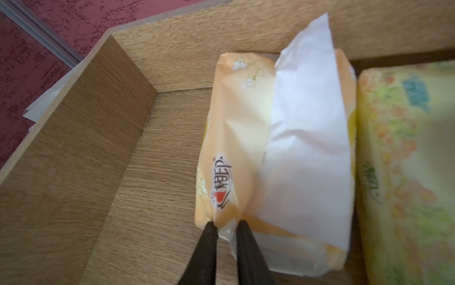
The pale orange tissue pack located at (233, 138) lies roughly 5.2 centimetres from the fingertips.
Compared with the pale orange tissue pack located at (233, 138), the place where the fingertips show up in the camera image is lower.
